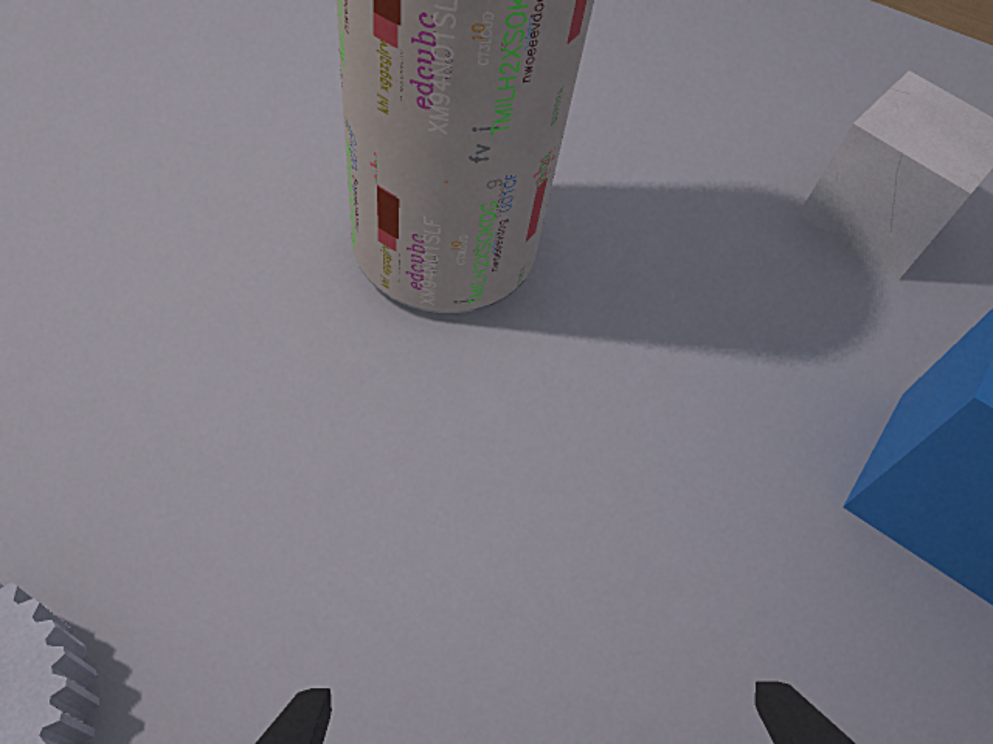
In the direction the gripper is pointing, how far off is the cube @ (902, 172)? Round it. 11 cm.
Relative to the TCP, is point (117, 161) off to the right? No.
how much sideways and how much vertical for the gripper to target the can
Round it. Left 2 cm and up 9 cm.
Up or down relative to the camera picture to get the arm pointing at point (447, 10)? Up.
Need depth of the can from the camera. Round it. 17 cm.
